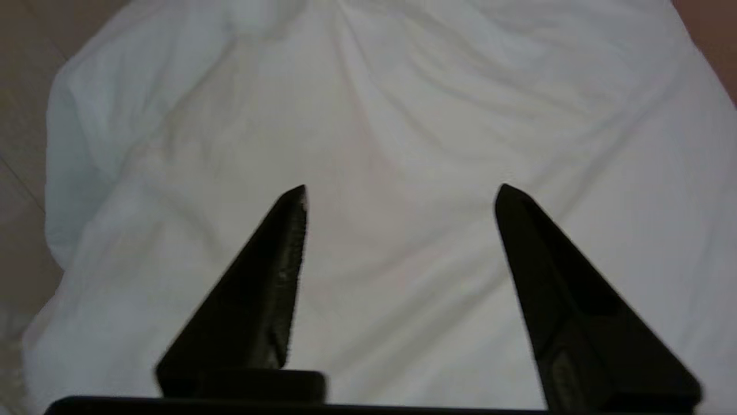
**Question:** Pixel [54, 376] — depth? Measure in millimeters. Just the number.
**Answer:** 218

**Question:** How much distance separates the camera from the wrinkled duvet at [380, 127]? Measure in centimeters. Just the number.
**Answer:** 33

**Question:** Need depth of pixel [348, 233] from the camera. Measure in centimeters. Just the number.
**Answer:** 29

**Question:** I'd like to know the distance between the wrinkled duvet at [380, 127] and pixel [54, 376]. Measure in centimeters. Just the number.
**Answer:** 28

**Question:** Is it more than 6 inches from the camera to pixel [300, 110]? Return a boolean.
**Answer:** true

